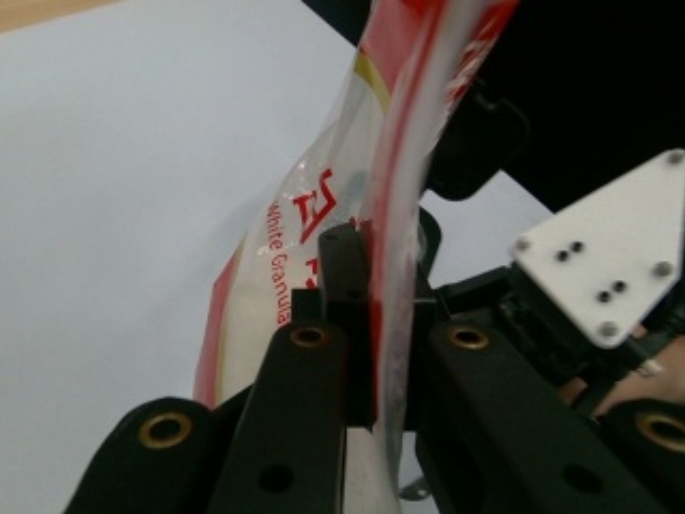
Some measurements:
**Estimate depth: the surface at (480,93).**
approx. 0.282 m

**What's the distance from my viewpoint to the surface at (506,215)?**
approx. 0.518 m

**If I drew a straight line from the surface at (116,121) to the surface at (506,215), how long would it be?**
approx. 0.395 m

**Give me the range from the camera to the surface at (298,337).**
approx. 0.077 m

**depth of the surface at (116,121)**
approx. 0.332 m

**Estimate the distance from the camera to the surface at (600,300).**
approx. 0.185 m

